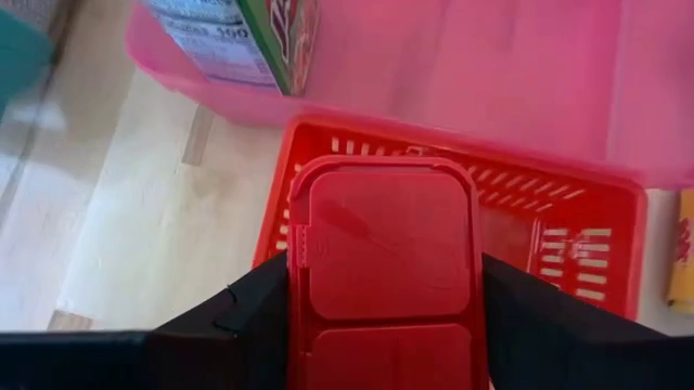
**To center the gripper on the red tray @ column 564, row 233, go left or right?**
right

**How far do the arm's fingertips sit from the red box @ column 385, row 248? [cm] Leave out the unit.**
3.1

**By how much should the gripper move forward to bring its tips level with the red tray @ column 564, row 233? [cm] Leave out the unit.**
5.8

